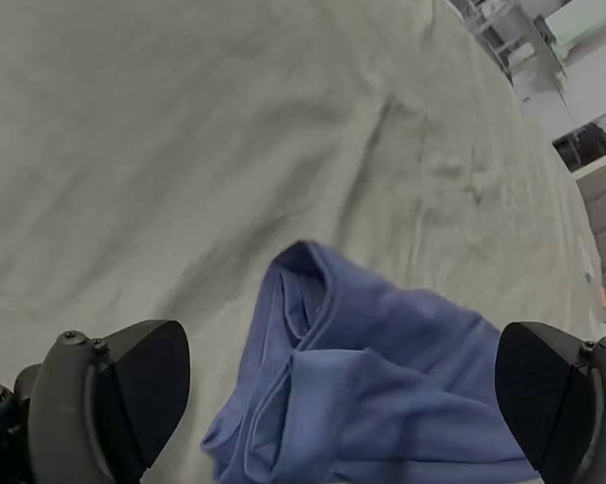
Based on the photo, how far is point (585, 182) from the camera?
3.574ft

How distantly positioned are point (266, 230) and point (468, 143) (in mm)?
330

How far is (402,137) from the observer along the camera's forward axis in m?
0.279

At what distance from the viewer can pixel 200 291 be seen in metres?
0.141

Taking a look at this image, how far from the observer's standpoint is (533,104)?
2826 mm

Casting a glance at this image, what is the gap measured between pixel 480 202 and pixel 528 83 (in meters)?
4.011

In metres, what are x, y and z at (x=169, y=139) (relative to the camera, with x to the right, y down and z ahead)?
(-0.063, -0.045, 0.148)

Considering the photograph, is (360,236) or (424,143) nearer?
(360,236)

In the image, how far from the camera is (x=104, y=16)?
5.26 inches

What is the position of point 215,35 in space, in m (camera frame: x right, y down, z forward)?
(-0.058, -0.123, 0.179)

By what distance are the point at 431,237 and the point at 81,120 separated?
0.248 metres

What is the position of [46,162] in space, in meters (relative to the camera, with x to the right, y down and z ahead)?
(-0.102, -0.024, 0.109)

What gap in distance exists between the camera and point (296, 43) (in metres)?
0.224

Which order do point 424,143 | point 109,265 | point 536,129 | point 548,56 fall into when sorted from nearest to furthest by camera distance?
1. point 109,265
2. point 424,143
3. point 536,129
4. point 548,56

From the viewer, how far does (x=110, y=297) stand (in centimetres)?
11.7

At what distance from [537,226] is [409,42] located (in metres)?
0.386

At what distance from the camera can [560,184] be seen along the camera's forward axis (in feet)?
2.631

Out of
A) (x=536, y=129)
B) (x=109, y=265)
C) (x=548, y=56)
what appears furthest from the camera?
(x=548, y=56)

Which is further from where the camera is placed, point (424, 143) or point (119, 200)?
point (424, 143)

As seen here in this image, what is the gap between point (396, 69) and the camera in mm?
317

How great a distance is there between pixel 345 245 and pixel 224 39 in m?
0.147

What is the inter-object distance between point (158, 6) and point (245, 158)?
0.355ft

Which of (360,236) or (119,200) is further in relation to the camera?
(360,236)
